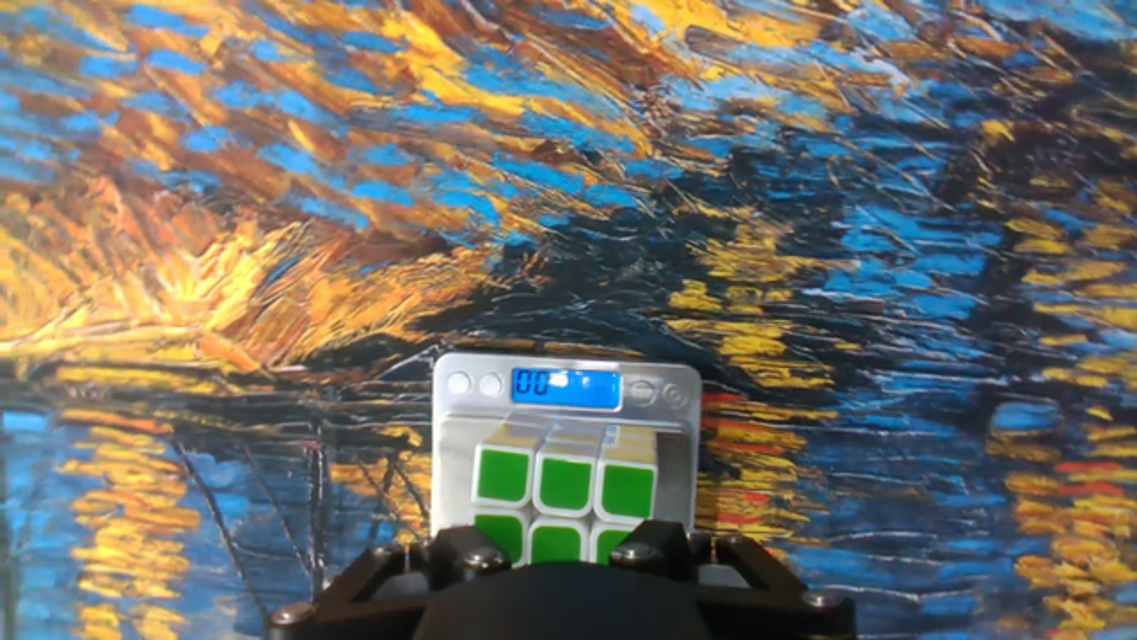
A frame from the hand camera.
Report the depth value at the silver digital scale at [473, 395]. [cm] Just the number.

31.5

